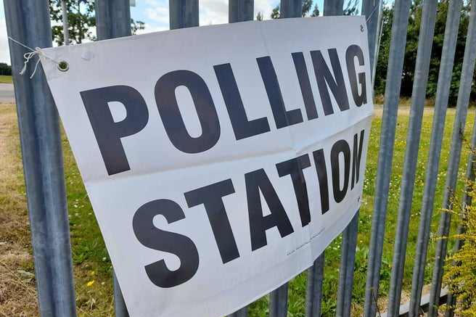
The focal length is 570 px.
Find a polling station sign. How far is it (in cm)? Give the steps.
Position in the image: (216, 156)
Endpoints: (115, 269), (347, 17)
Size in pixels = √((347 − 115)² + (269 − 17)²) = 343 px
Physical size ≈ 71.2 cm
Depth = focal length × physical size / size in pixels = 570 × 71.2 / 343 = 118.3 cm
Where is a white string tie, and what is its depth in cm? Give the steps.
Position in the image: (31, 55)
Endpoints: (8, 38), (58, 64)
Size in pixels = √((58 − 8)² + (64 − 38)²) = 56 px
Physical size ≈ 10.2 cm
Depth = focal length × physical size / size in pixels = 570 × 10.2 / 56 = 103.8 cm
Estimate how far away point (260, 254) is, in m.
1.270
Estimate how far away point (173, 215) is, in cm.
112.7
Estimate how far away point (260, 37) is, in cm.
123.1
